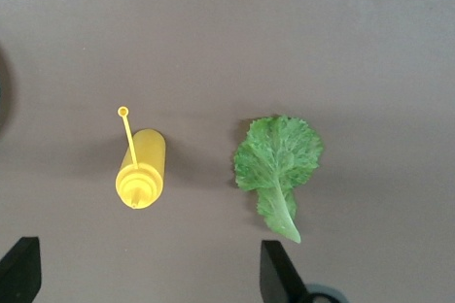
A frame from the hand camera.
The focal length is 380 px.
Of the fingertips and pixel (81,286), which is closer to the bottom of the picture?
Pixel (81,286) is closer to the bottom edge than the fingertips.
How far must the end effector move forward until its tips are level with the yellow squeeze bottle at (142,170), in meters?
The yellow squeeze bottle at (142,170) is 0.208 meters ahead.
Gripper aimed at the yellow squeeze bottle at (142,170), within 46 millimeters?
yes
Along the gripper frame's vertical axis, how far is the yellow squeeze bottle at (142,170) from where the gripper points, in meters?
The TCP, moving up or down in the gripper's own frame to center on the yellow squeeze bottle at (142,170), needs to go 0.023 meters down.
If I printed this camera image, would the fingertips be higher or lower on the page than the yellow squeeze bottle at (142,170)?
The fingertips are lower in the camera image.
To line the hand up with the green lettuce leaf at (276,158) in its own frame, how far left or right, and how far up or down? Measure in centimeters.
Aligning the claw with the green lettuce leaf at (276,158) in gripper coordinates takes 14.4 centimeters right and 4.2 centimeters down.
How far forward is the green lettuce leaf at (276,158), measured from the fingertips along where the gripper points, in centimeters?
Approx. 33.3 centimeters.
